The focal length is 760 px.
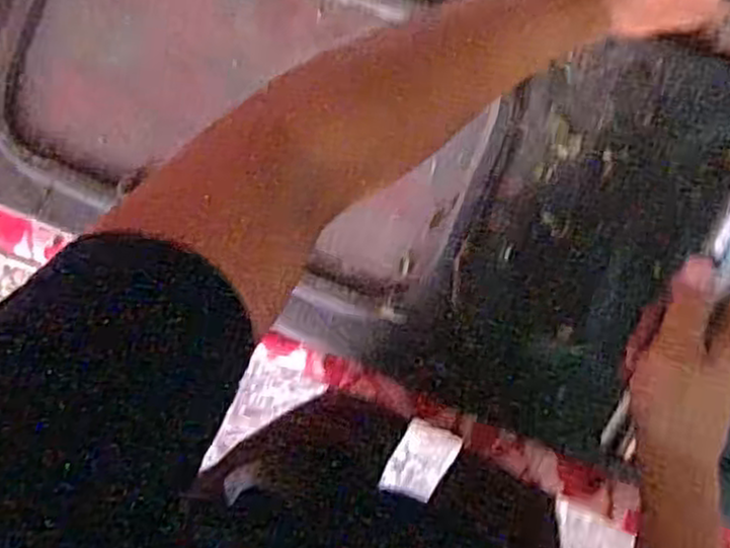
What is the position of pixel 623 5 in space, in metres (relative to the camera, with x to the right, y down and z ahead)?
(0.148, -0.154, 0.419)

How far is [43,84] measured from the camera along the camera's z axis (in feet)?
2.293

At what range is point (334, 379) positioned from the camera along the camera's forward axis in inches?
27.90

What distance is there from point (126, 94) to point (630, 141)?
447mm

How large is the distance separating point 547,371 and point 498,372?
0.042 meters

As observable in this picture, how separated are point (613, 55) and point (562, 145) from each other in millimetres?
86

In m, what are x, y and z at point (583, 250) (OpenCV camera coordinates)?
(0.186, -0.022, 0.646)

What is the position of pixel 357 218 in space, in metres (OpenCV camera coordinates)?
(-0.006, -0.051, 0.660)

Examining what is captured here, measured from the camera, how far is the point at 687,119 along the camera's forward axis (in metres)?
0.627

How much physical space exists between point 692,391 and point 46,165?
0.577 metres

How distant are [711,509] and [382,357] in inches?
11.98

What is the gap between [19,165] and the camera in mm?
713

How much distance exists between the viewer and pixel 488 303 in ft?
2.174

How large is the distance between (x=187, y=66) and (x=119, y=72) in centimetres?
6.5

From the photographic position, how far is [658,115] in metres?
0.628

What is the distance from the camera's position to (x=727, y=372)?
44.9 cm

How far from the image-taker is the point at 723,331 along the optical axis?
1.462ft

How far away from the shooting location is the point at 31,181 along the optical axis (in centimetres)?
71.5
